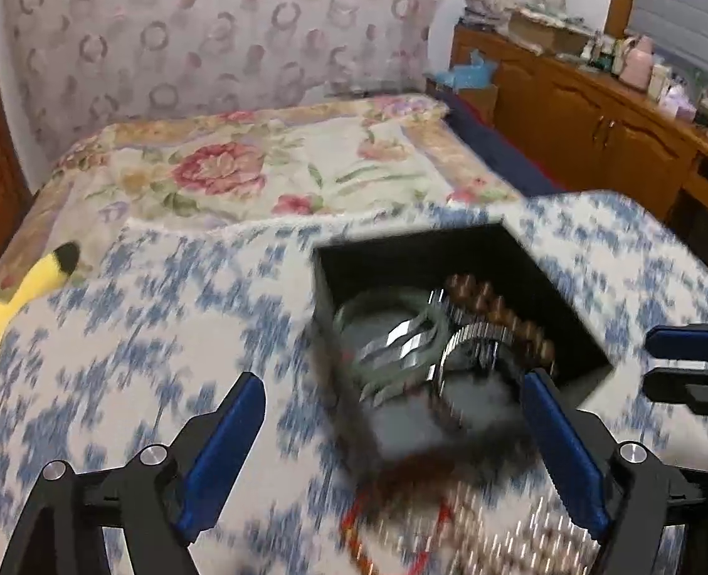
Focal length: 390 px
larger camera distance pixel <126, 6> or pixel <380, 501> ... Pixel <126, 6>.
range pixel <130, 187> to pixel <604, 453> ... 1054 mm.
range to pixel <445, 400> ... 202 mm.
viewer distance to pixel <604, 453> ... 69 mm.
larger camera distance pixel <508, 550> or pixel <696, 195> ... Pixel <696, 195>.
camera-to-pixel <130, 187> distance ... 855 mm.
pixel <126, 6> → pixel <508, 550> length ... 2094 mm.
